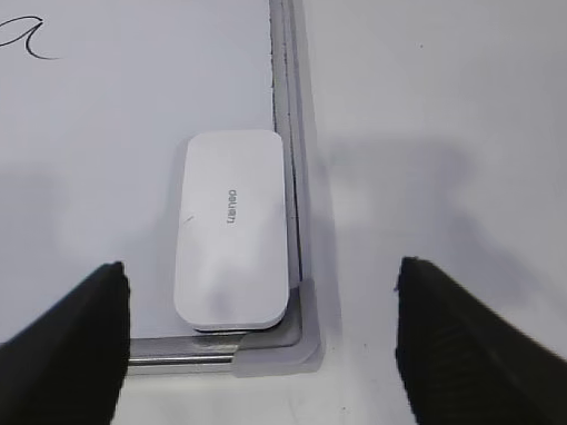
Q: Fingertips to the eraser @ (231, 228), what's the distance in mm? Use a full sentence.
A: The distance separating the eraser @ (231, 228) from the fingertips is 190 mm.
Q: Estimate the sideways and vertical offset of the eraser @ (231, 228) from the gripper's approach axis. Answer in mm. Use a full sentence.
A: The sideways and vertical offset from the gripper's axis to the eraser @ (231, 228) is 14 mm left and 80 mm down.
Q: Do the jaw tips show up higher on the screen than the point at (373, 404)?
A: Yes.
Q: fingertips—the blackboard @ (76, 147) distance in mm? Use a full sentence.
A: The separation between the fingertips and the blackboard @ (76, 147) measures 300 mm.
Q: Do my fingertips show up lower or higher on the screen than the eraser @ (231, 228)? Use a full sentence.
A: The fingertips are lower in the photo.
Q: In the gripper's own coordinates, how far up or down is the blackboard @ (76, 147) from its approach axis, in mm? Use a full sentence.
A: The gripper's vertical error to the blackboard @ (76, 147), expressed in its own frame, is 65 mm down.
